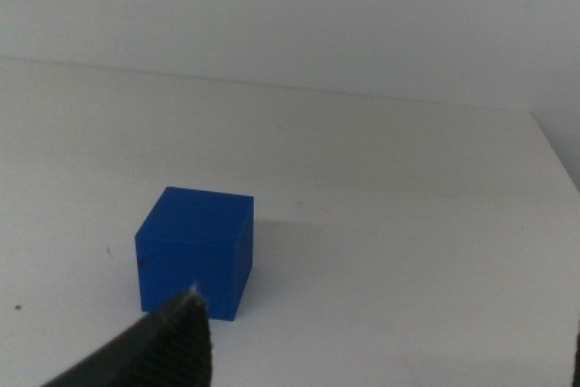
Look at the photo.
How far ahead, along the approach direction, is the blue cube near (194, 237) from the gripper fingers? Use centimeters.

About 18.4 centimeters

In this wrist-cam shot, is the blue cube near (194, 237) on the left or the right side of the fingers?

Left

